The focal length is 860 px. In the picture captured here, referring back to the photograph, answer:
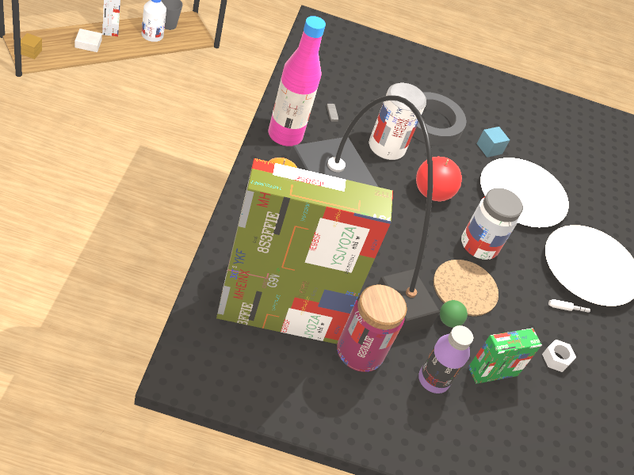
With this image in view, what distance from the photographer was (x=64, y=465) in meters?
1.723

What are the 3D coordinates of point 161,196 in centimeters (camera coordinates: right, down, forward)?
(-40.2, -10.5, 222.4)

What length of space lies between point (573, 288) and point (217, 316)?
0.568 m

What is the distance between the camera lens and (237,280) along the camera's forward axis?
1120mm

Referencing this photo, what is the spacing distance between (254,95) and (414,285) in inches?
57.01

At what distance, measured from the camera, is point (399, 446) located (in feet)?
3.701

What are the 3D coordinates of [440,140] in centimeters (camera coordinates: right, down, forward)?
(21.6, -17.0, 151.3)

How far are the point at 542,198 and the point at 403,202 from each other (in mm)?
259

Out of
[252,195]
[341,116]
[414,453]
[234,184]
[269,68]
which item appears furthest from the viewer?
[269,68]

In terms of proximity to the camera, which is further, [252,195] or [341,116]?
[341,116]

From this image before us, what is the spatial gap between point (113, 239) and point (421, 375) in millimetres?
1128

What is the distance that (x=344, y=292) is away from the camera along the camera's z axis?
3.664 feet

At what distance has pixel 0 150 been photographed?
2.202m

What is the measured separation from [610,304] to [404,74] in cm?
58.1

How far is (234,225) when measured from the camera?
4.278ft

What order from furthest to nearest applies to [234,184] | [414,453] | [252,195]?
[234,184] → [414,453] → [252,195]

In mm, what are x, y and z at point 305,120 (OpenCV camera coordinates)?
(-19, -191, 1408)

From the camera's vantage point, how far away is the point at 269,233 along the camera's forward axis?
1.043 meters

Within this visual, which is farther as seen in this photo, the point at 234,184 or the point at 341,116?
the point at 341,116

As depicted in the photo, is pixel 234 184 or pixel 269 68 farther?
pixel 269 68

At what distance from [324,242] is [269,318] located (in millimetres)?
183

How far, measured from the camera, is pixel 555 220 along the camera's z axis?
57.01 inches

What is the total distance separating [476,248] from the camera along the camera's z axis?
1353mm
